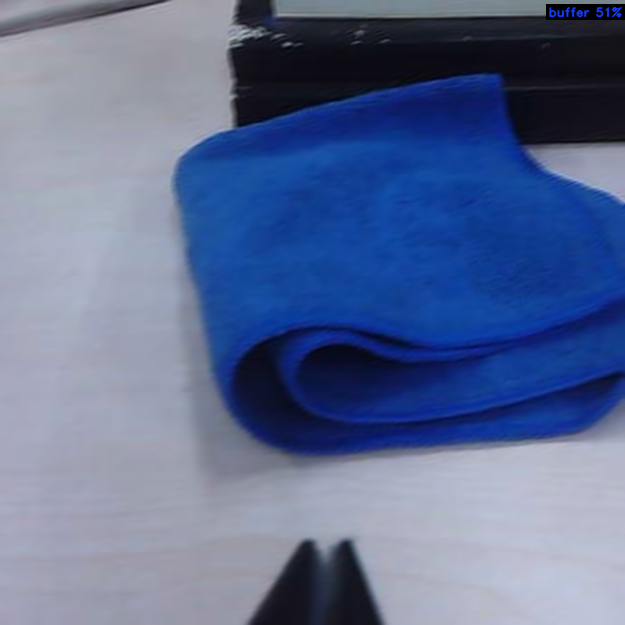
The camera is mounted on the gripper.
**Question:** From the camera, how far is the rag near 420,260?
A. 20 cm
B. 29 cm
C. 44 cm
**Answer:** B

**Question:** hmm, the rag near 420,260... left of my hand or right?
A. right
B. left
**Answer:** A

